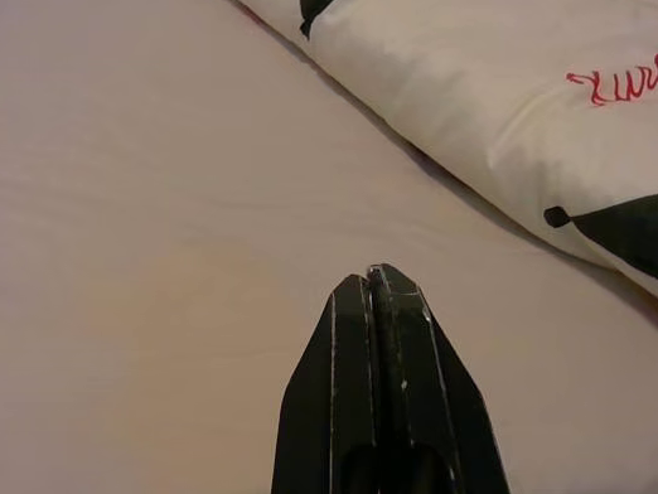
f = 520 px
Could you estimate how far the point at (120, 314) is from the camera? Looks like 32.3 cm.
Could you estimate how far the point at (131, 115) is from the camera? Looks like 45.6 cm.
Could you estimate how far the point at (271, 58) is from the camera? Looks like 52.7 cm.
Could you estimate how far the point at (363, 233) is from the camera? Looks like 37.8 cm.
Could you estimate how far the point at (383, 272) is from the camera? Looks like 9.3 cm.
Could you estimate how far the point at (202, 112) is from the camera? Looks like 46.1 cm.
